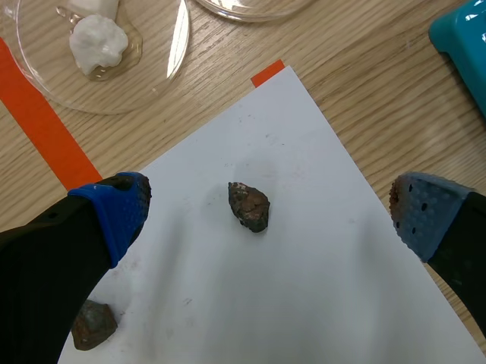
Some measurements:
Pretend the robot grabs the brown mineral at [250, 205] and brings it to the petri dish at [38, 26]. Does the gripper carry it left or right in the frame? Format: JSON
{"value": "left"}
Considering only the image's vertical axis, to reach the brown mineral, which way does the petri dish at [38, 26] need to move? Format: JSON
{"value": "down"}
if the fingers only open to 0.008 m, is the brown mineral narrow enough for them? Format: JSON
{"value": false}
